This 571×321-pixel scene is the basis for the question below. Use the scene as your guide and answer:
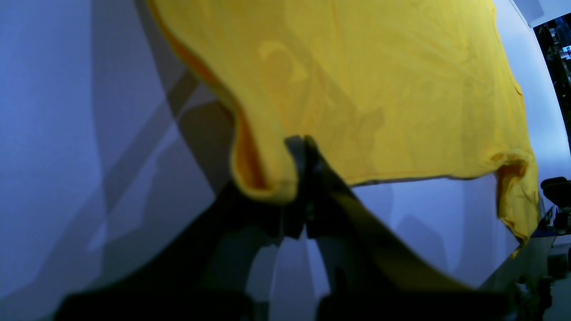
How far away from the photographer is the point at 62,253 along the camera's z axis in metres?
0.07

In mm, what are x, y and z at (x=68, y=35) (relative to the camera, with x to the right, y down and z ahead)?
(-77, -44, 82)

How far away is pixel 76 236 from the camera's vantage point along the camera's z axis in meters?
0.08

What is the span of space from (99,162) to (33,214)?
0.02 m

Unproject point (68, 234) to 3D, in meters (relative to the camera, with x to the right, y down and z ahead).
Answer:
(-0.071, 0.023, 0.077)

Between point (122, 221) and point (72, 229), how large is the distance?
0.01 m

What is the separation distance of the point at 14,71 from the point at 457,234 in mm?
293

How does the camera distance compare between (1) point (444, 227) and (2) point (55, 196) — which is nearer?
(2) point (55, 196)

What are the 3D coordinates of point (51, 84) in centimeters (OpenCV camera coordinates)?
(-7.9, -2.6, 7.8)

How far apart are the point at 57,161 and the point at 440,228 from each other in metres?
0.24

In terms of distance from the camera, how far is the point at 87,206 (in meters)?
0.08

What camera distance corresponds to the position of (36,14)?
78 mm

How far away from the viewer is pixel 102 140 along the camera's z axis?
0.09 meters

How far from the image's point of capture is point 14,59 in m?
0.07

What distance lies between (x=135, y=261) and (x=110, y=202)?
23 millimetres

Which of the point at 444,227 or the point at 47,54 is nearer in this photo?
the point at 47,54

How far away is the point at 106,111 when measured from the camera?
0.282ft

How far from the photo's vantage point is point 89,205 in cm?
8.1

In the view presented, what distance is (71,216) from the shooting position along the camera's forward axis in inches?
3.06

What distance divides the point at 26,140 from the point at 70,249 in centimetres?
3.7
